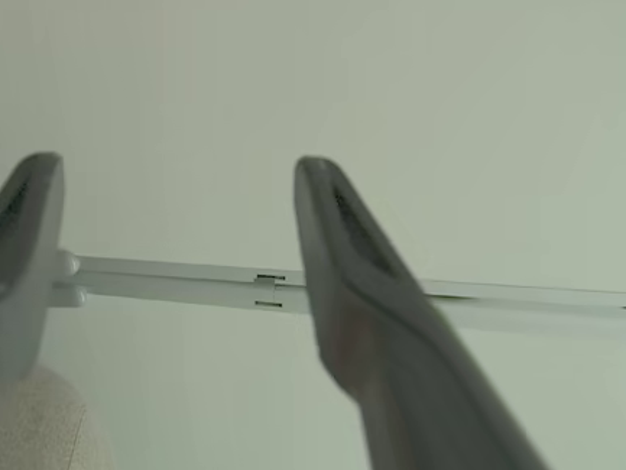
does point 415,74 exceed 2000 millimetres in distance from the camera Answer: No
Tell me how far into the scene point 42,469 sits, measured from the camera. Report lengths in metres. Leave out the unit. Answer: 0.597
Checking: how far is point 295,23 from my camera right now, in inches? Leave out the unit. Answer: 26.7
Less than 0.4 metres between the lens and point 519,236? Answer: No
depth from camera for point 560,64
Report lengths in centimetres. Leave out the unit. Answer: 71.4
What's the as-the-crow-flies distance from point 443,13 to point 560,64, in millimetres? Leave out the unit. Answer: 124
